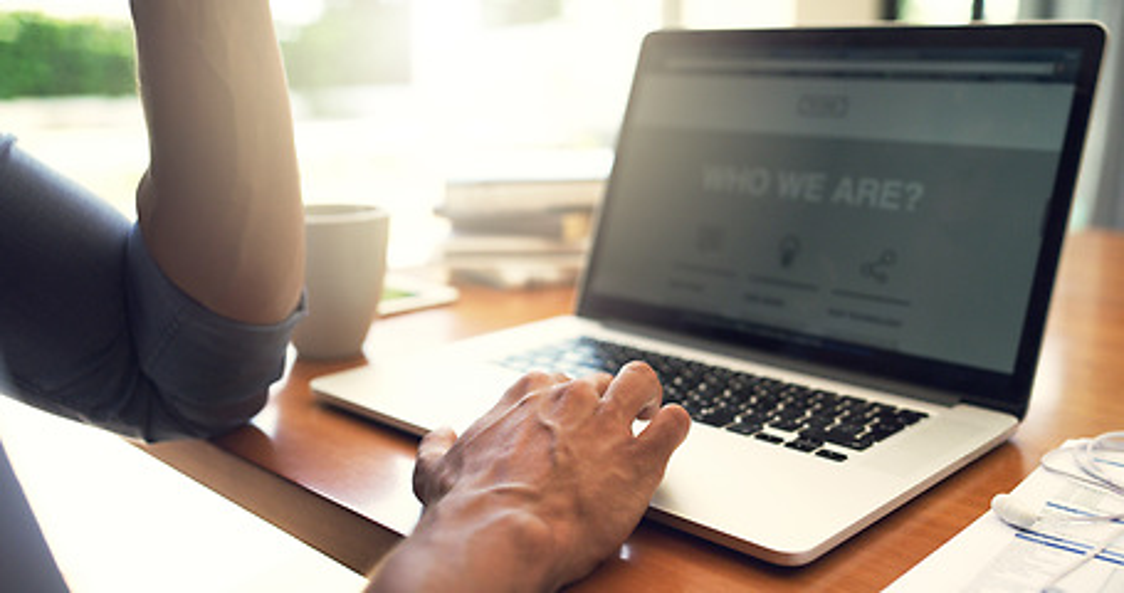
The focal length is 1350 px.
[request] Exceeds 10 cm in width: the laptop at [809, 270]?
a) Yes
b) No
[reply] a
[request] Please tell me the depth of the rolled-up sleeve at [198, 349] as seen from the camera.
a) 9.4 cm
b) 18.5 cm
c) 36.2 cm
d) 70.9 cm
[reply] d
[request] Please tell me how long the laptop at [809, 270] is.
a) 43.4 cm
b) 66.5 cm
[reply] a
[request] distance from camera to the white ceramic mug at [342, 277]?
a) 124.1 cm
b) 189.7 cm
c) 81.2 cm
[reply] c
